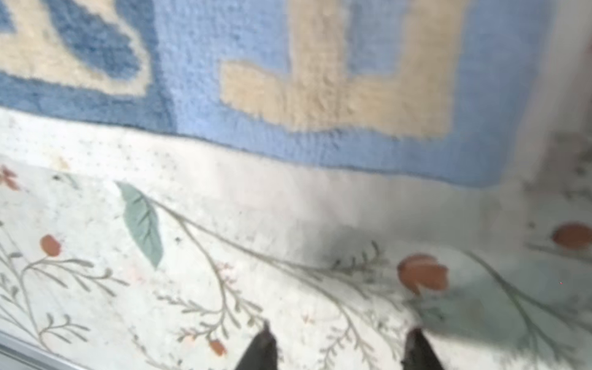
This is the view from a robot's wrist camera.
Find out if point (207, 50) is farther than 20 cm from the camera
No
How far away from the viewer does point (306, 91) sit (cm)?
7.5 cm
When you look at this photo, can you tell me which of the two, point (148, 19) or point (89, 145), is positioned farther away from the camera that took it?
Point (89, 145)
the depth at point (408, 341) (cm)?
9.7 cm
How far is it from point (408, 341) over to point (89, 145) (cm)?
8.7 cm
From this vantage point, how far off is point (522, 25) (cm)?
5.6 cm
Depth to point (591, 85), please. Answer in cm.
5.7 cm
